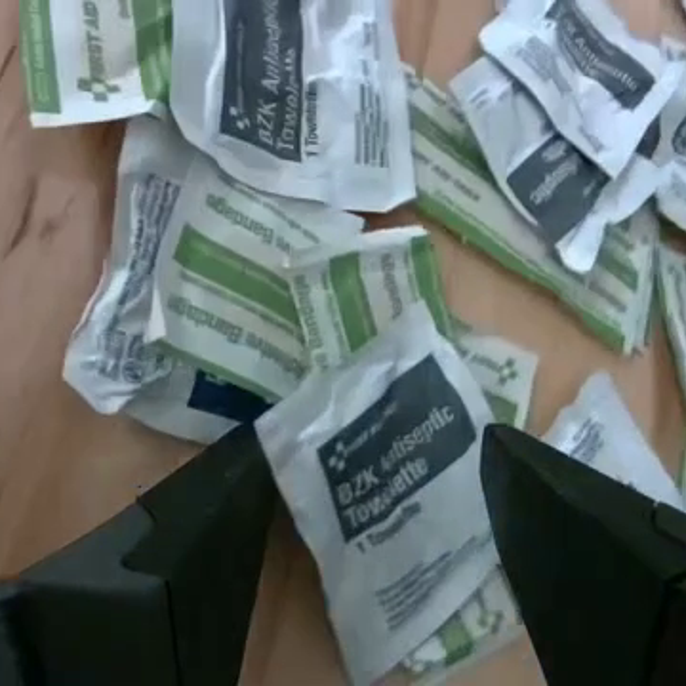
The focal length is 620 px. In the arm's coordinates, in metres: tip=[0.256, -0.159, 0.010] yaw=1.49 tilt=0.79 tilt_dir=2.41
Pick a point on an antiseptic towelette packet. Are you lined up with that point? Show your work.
Antiseptic towelette packet: at (385, 484)
Where the gripper would land if lowered vertically: (373, 457)
Offset right in the picture ~ 0.003 m
Offset up in the picture ~ -0.005 m
Picture right, in the arm's axes = (cos(yaw), sin(yaw)) = (cos(1.49), sin(1.49)) = (0.081, 0.997)
Picture up, in the arm's axes = (-sin(yaw), cos(yaw)) = (-0.997, 0.081)
Move = offset right * picture right + offset up * picture up = 0.003 * (0.081, 0.997) + (-0.005) * (-0.997, 0.081) = (0.005, 0.003) m
New position = tip + move = (0.256, -0.159) + (0.005, 0.003) = (0.261, -0.156) m
Length of the move = sqrt(0.005**2 + 0.003**2) = 0.006 m
Lined up (within 0.02 m)? 0.006 < 0.02, so yes
